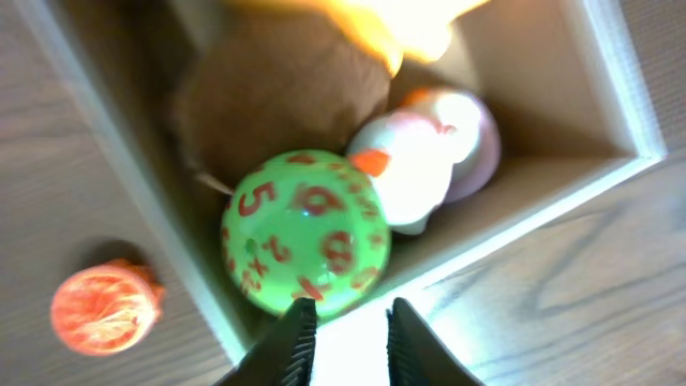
Q1. fingertips to the orange toy near column 105, row 312, forward component along the tool axis only?
A1. Something like 75 mm.

Q2. Relative to the hand, does the orange toy near column 105, row 312 fall on the left or right?
A2. Left, I think.

